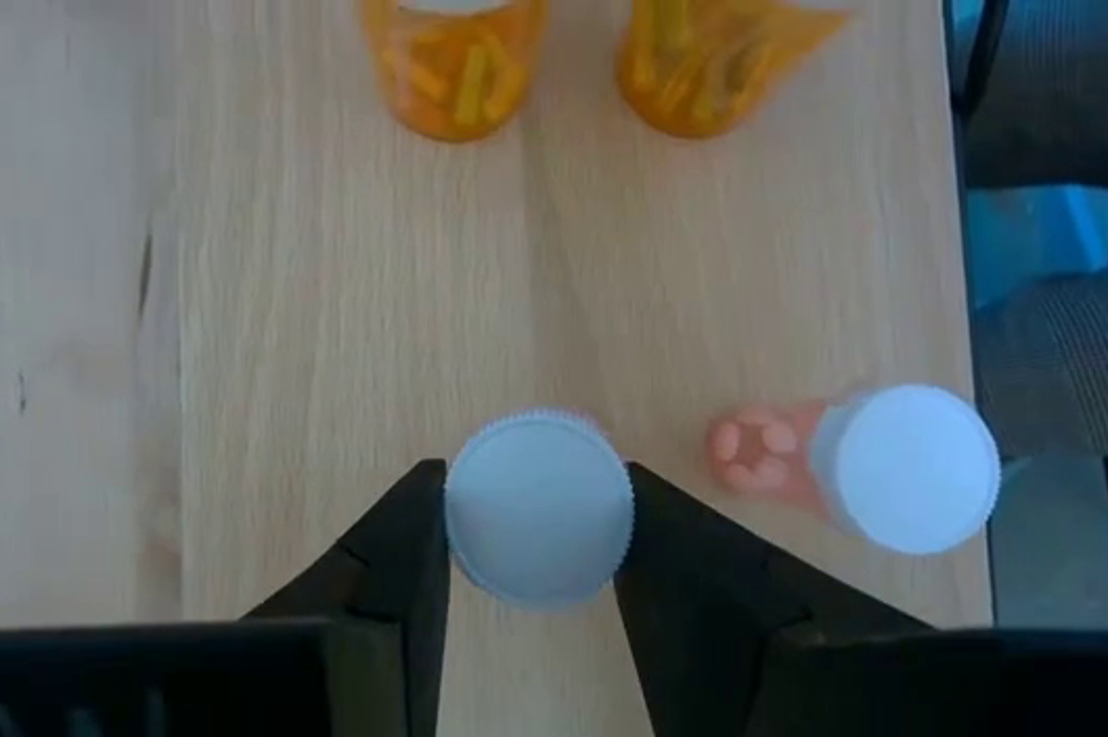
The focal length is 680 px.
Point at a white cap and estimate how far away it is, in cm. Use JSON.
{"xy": [537, 478], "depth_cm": 9.1}
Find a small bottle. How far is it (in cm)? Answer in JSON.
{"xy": [453, 45], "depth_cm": 12.8}
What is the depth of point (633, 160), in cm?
17.0
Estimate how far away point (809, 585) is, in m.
0.066
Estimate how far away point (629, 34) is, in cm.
16.2
